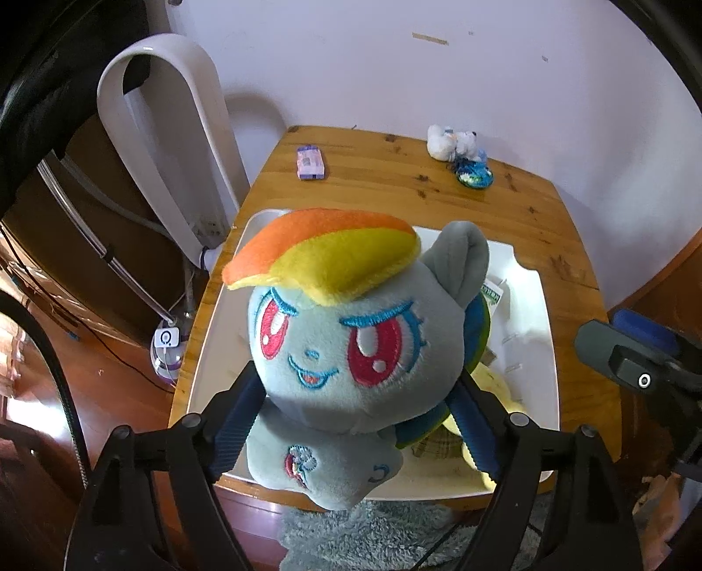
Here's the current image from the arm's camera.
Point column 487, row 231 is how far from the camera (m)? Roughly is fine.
0.37 m.
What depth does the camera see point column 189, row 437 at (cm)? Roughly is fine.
The depth is 6 cm.
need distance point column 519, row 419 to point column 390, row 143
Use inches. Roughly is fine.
It's about 20 in.
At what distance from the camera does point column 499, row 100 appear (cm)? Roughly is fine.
35 cm from the camera.
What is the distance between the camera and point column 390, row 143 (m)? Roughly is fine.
About 0.46 m from the camera.
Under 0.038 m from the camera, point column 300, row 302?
No.
